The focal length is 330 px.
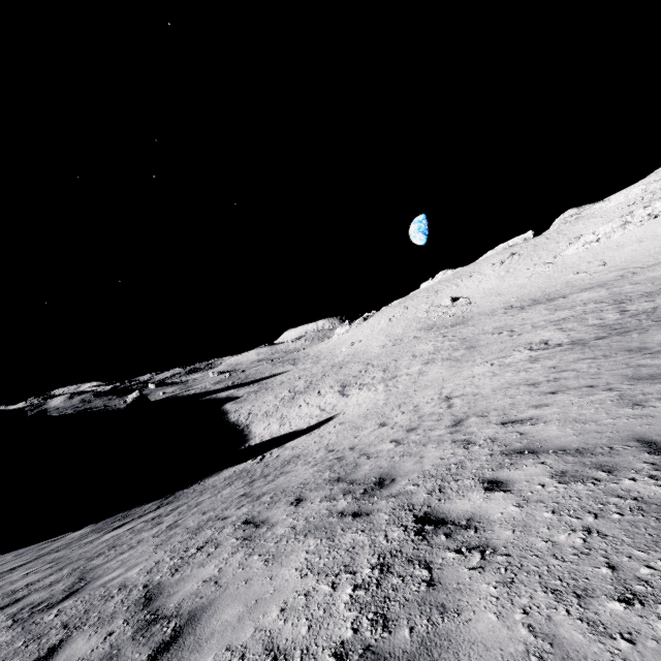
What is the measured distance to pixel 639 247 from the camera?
1476 inches

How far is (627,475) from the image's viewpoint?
3562mm

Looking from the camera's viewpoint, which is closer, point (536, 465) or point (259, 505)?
point (536, 465)

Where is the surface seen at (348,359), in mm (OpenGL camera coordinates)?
(2986, -4862, -54594)

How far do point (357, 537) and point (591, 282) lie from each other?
4212 cm

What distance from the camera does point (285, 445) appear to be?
23.1 metres

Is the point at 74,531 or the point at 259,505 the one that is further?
the point at 74,531

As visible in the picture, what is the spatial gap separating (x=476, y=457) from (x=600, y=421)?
6.56 feet

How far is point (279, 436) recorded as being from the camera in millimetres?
27750

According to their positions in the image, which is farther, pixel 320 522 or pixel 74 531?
pixel 74 531

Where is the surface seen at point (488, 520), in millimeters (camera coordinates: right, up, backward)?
(1714, -2062, -3596)

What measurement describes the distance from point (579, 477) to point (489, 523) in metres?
1.28

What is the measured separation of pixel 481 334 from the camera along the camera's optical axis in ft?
102

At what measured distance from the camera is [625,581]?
2.27 meters

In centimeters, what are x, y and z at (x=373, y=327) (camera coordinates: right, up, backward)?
(930, 56, -7169)

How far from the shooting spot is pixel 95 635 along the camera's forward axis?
4020 millimetres

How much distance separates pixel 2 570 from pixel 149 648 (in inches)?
482

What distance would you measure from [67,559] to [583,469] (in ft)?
41.5

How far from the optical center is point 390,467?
7.27m

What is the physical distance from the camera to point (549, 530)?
3.06m

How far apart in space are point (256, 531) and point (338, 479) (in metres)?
2.39

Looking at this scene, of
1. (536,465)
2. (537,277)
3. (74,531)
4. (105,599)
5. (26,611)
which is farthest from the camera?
(537,277)

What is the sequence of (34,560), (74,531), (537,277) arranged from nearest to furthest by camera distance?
(34,560), (74,531), (537,277)
